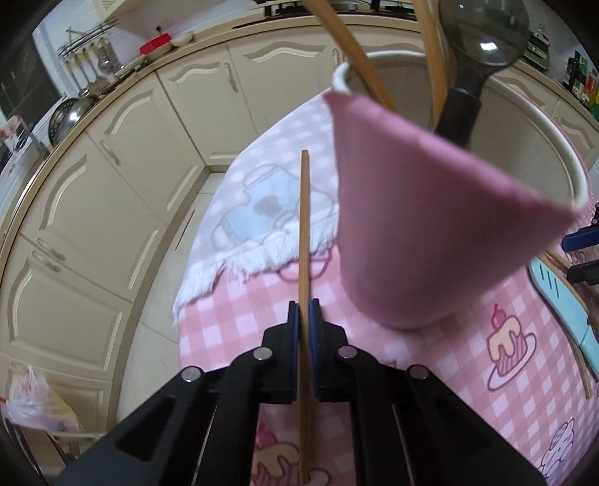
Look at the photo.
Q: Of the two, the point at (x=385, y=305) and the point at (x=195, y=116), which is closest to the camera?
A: the point at (x=385, y=305)
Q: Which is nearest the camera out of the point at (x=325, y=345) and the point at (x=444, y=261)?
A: the point at (x=444, y=261)
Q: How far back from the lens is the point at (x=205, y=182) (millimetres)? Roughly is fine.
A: 1250 millimeters
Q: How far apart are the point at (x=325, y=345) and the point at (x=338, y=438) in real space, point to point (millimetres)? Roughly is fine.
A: 62 millimeters
